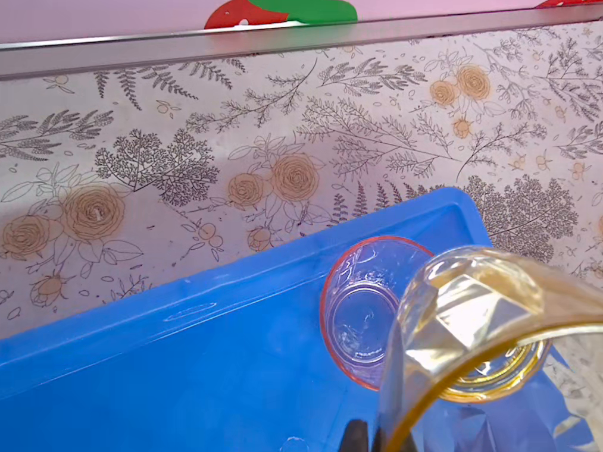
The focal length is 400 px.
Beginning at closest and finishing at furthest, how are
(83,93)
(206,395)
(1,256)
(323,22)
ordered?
(206,395) < (1,256) < (83,93) < (323,22)

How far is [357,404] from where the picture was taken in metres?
0.299

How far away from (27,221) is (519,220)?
1.308 feet

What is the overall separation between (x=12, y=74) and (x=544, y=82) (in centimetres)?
48.8

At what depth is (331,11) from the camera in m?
0.395

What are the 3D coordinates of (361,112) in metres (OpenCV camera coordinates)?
(0.057, -0.099, 0.368)

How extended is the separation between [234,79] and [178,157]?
0.267ft

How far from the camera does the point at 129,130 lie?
0.343 metres

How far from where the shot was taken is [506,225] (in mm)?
354

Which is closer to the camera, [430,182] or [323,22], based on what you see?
[430,182]

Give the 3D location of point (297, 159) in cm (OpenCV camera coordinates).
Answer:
(-0.1, -5.4, 35.0)

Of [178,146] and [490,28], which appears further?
[490,28]

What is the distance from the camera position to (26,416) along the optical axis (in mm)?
283

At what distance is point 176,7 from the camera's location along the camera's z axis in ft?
1.181

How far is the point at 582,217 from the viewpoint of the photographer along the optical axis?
365 mm

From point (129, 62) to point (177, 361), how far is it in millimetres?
228

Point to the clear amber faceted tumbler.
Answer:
[536,363]

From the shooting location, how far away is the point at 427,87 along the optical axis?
382mm
